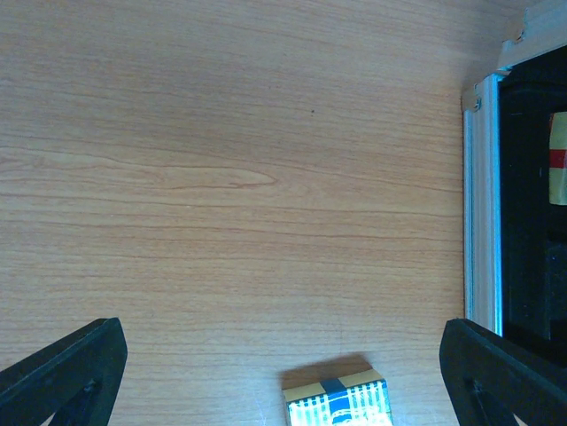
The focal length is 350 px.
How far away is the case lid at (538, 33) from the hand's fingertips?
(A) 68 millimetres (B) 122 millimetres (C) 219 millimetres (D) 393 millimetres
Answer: C
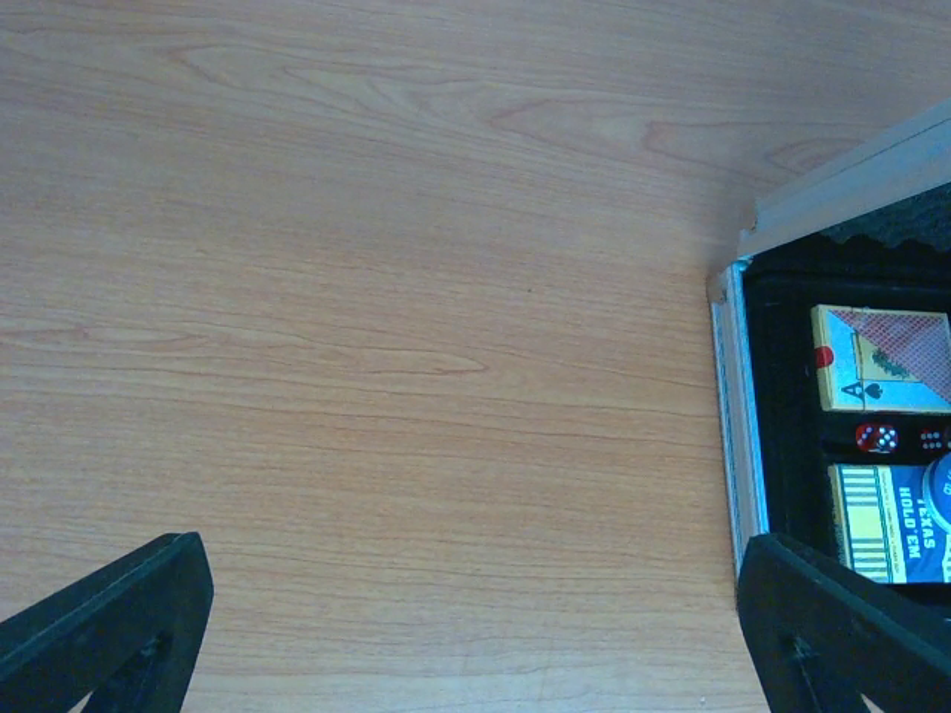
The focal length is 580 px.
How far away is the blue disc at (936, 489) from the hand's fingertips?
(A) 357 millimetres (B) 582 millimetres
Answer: A
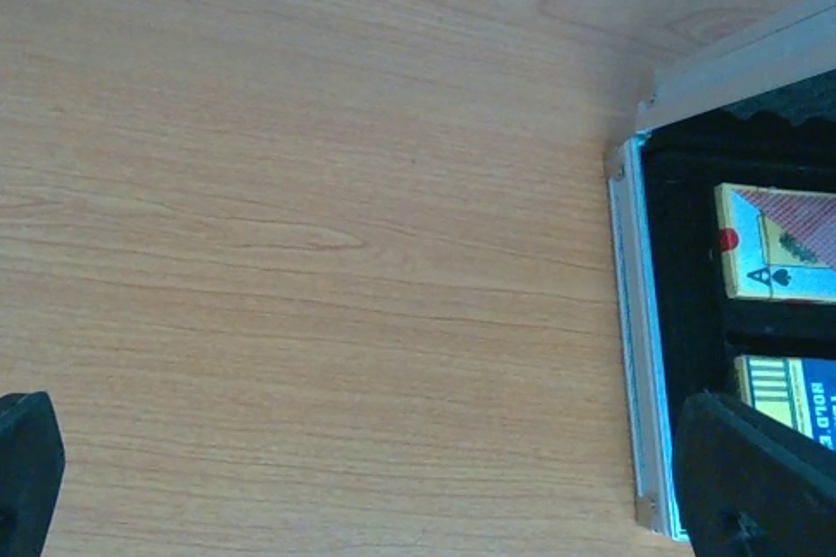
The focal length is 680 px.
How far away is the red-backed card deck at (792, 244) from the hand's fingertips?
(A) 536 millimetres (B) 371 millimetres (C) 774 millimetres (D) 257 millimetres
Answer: B
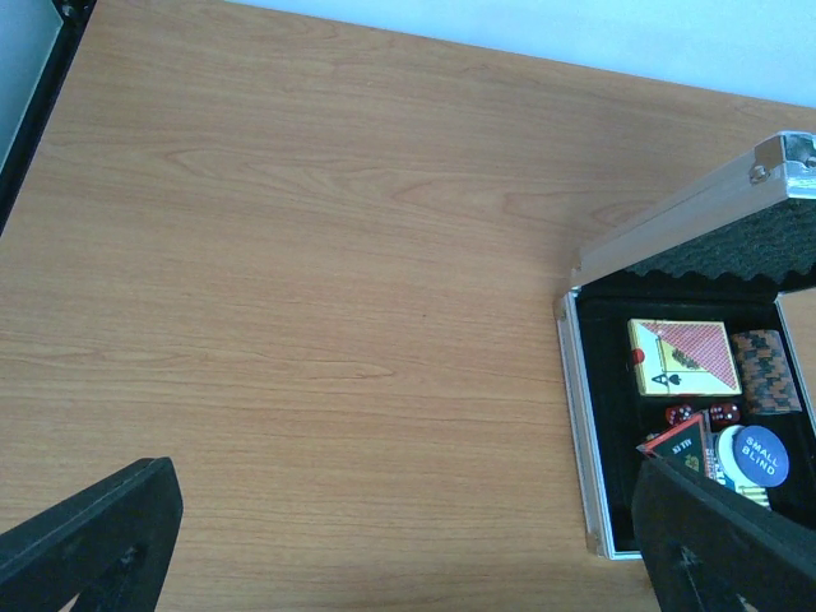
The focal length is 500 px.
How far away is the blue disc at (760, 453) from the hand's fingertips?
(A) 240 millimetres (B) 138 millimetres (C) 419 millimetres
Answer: C
